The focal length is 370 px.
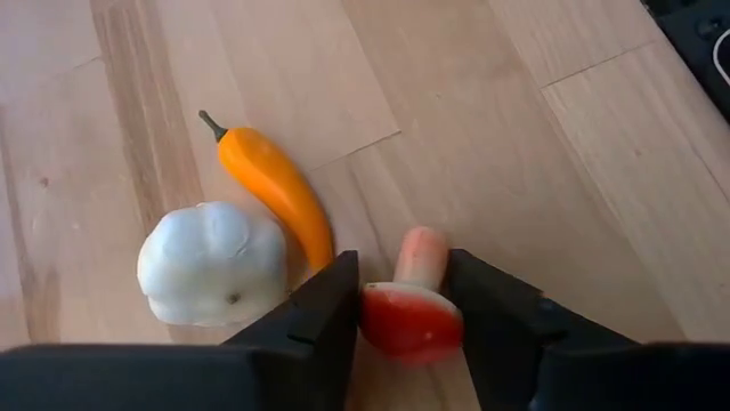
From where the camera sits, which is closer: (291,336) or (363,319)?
(291,336)

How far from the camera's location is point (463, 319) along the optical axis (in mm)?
90

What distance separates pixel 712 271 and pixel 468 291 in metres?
0.073

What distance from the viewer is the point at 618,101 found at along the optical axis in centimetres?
11.6

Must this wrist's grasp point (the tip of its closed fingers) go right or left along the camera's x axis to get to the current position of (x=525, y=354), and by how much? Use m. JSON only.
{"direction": "right", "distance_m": 0.017}

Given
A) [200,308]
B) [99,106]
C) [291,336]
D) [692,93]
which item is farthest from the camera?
[99,106]

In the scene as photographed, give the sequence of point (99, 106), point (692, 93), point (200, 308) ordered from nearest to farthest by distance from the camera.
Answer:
1. point (200, 308)
2. point (692, 93)
3. point (99, 106)

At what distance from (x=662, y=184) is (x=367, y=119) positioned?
92mm

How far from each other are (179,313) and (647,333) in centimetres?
12.4

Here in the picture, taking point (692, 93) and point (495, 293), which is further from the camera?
point (692, 93)

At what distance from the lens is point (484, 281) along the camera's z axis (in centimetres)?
8.3

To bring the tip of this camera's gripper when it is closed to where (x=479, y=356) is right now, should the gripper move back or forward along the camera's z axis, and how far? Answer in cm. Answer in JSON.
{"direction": "back", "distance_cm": 2.8}

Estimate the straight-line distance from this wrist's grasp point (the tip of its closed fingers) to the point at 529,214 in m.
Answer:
0.042

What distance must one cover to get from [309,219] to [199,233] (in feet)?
0.103

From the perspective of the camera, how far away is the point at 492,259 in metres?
0.109

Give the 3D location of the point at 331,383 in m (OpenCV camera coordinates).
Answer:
(-0.007, 0.033, 0.070)

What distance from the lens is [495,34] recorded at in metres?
0.126

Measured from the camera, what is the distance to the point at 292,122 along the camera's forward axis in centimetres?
12.7

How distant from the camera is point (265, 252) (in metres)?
0.094

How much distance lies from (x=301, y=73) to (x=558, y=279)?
0.107 meters

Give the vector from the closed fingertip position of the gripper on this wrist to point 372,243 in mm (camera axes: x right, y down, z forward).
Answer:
(-9, -8, 5)

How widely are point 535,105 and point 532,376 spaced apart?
3.47 inches

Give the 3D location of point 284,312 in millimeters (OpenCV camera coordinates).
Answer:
(-15, 19, 69)

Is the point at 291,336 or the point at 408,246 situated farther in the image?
the point at 408,246

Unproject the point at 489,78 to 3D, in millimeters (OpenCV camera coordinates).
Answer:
(41, -43, 122)

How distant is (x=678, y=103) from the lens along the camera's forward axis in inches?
4.46

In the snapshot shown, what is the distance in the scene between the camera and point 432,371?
104mm
